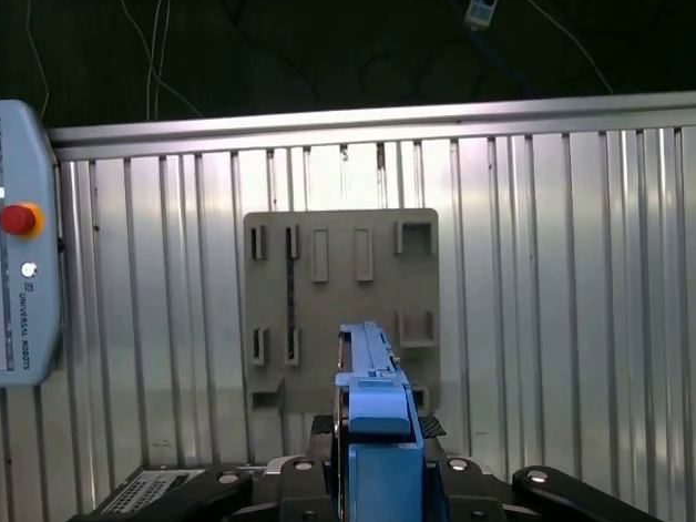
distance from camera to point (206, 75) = 1.331 meters
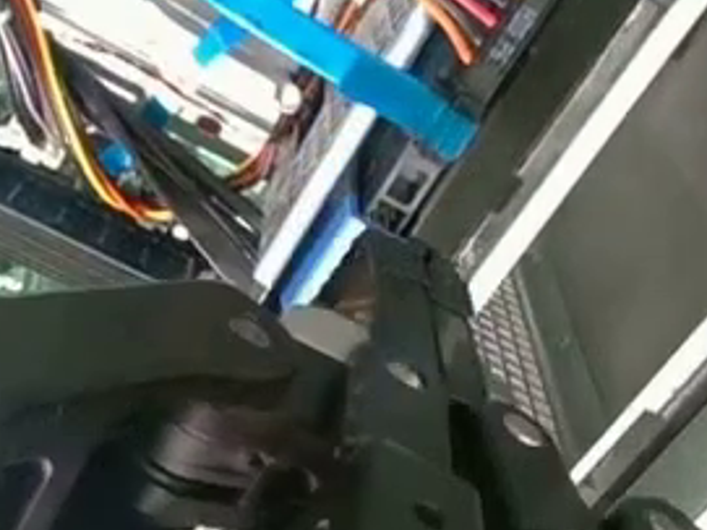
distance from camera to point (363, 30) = 0.258 meters
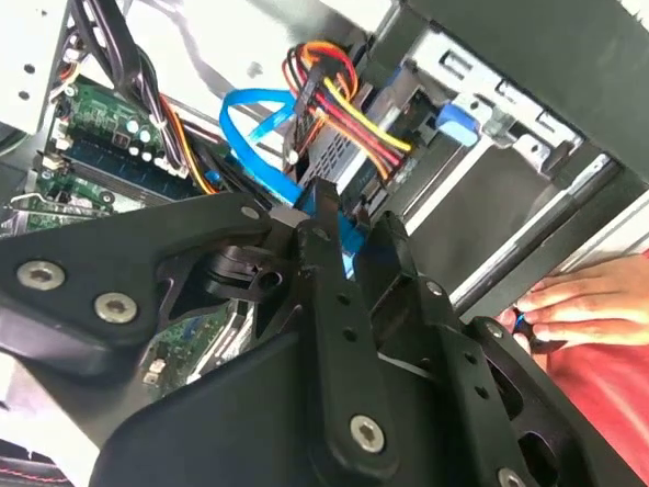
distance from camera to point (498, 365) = 0.119 meters
